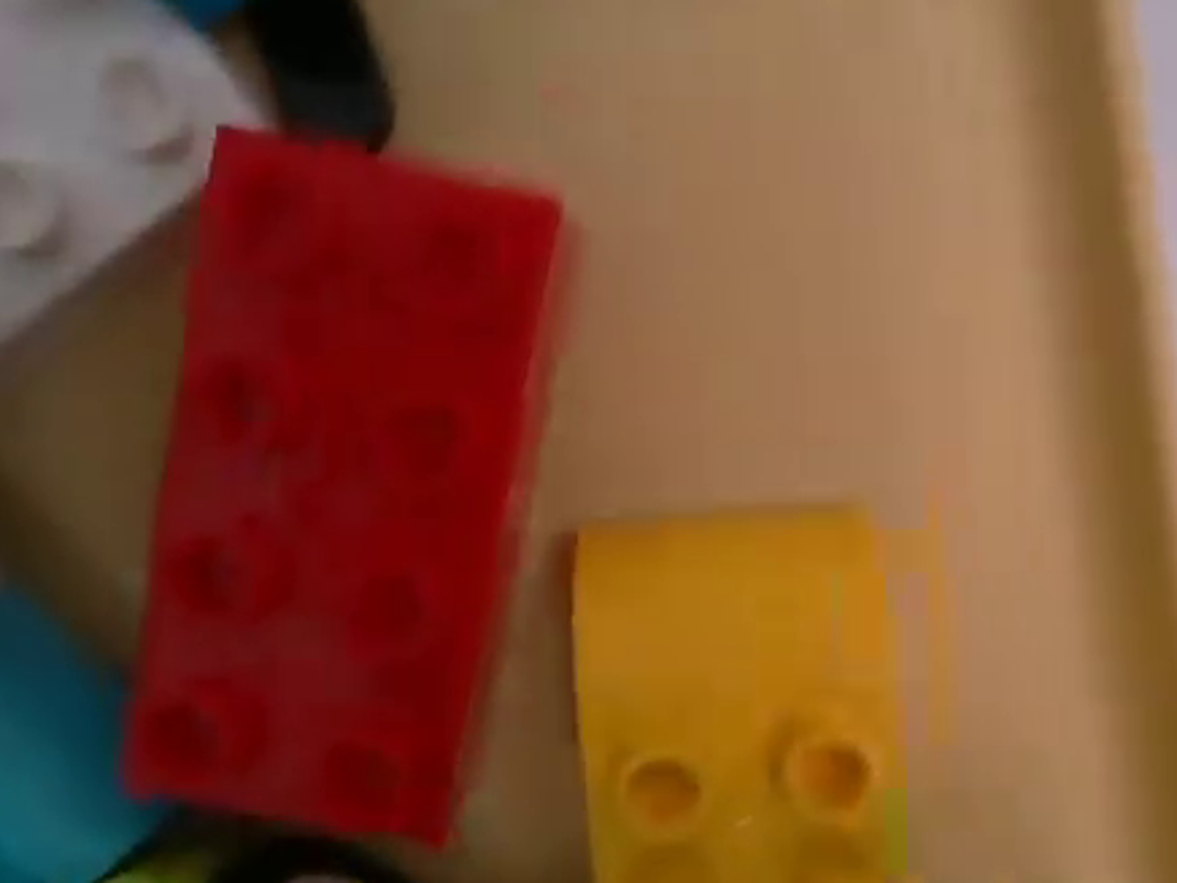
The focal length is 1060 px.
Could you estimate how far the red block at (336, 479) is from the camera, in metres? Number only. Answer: 0.099
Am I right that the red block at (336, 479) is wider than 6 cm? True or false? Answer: False
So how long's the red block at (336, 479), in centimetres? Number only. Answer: 6.4
